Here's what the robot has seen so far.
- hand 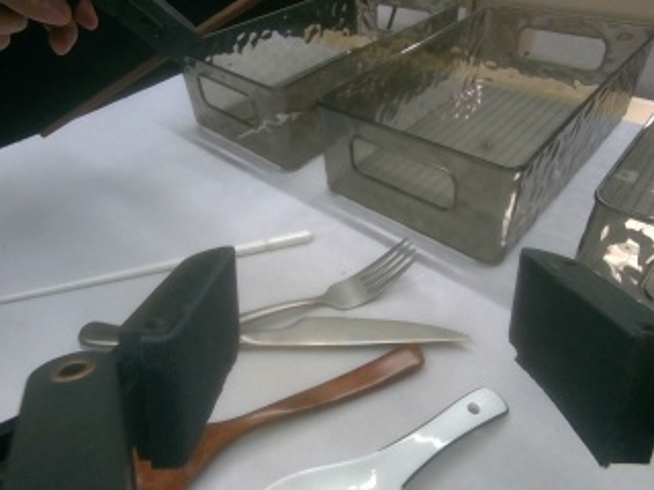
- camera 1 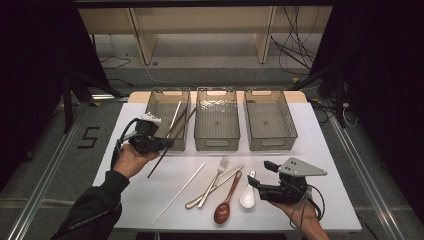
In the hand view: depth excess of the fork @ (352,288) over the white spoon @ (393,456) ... 3.4 inches
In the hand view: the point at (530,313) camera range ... 3.7 inches
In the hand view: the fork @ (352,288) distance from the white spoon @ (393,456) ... 4.3 inches
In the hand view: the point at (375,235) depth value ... 12.6 inches
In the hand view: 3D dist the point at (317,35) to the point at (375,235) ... 13.0 inches
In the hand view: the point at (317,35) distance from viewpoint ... 21.0 inches
